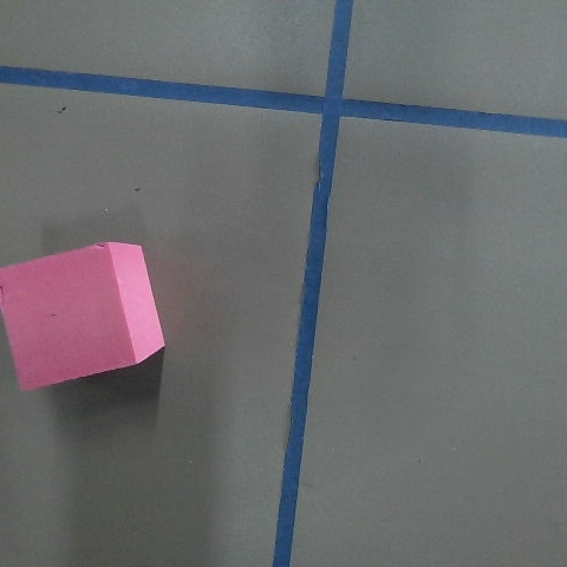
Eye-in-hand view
**Question:** Hey, how wide's the red block? (in cm)
**Answer:** My estimate is 7.9 centimeters.

**Question:** How far back from the lens is the red block? (in cm)
**Answer:** It's 26.7 centimeters away.

